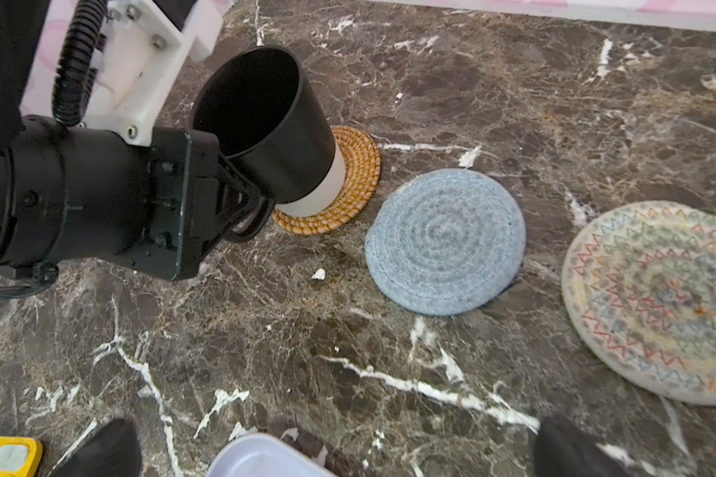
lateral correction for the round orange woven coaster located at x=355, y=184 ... right
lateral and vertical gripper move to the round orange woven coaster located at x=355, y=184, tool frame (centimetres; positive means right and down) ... 2.2, 6.3
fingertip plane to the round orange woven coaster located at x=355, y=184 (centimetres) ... 25.5
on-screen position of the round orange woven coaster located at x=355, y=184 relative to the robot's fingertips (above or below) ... above
